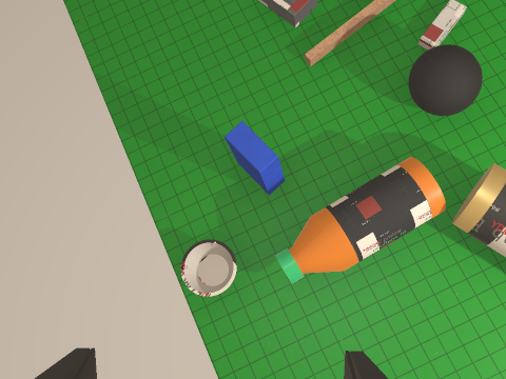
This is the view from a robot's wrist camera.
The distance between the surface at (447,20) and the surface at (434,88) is 0.110 m.
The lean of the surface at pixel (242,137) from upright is 90 degrees.
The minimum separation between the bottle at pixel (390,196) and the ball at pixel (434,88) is 0.052 m.
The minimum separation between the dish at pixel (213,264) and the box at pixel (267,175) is 0.065 m.
